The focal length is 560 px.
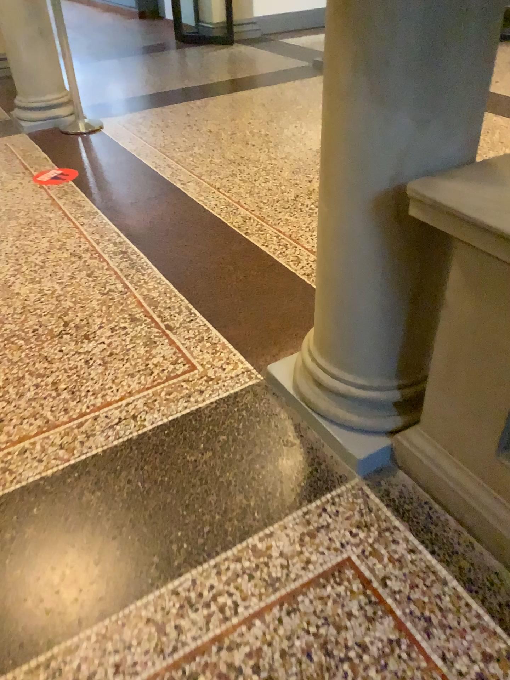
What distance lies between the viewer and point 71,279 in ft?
8.96

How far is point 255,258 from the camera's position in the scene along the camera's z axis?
2824 mm

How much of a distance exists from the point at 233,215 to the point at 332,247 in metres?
1.81

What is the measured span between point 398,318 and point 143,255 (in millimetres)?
1677

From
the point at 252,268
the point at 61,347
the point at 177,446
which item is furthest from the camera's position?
the point at 252,268

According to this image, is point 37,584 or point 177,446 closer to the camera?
point 37,584

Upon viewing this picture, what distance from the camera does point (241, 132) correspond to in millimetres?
4453

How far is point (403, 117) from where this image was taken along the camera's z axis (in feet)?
4.06

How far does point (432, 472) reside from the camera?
1579 millimetres

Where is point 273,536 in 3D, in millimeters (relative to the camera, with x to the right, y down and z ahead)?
(55, 565, 1559)

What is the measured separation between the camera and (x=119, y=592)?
1437mm

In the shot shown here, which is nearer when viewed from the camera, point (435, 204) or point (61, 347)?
point (435, 204)

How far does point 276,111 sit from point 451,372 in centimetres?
393

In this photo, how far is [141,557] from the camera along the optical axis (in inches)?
59.8

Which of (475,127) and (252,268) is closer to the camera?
(475,127)

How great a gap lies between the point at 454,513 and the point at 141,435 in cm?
99

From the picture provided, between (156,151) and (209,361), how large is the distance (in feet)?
8.50

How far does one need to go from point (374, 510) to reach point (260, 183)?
2.49 m

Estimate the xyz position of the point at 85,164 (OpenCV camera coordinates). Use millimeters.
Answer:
(-1208, -1202, 4027)

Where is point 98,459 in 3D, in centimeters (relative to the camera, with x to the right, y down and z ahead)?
(-50, 41, 180)

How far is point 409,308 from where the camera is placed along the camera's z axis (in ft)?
5.17

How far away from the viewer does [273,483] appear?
170 cm

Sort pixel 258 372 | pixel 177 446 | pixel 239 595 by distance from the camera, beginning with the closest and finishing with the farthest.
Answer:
pixel 239 595, pixel 177 446, pixel 258 372
